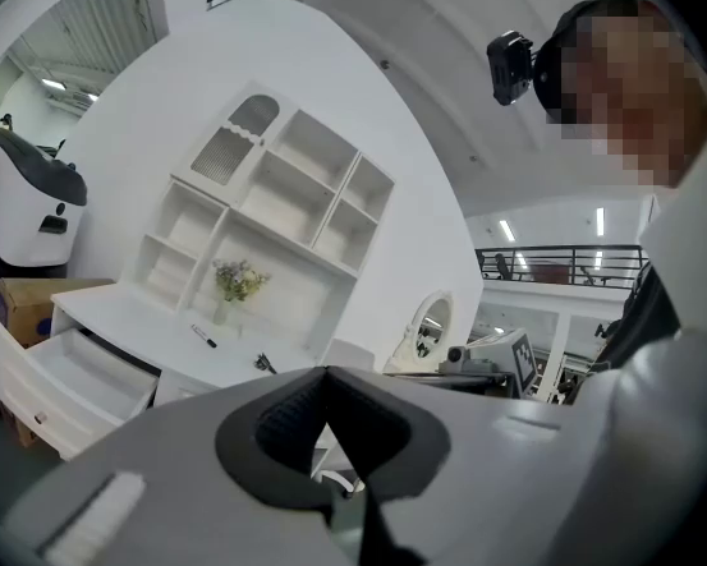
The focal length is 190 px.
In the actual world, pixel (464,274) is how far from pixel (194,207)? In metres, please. That's roughly 2.491m.
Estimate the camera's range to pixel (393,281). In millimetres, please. The depth is 1466mm.
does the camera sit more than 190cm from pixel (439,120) Yes
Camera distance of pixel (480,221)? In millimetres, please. I'd say 5552mm.
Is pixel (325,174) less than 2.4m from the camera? Yes
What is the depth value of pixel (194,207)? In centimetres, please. Pixel (194,207) sits about 75.5cm away.
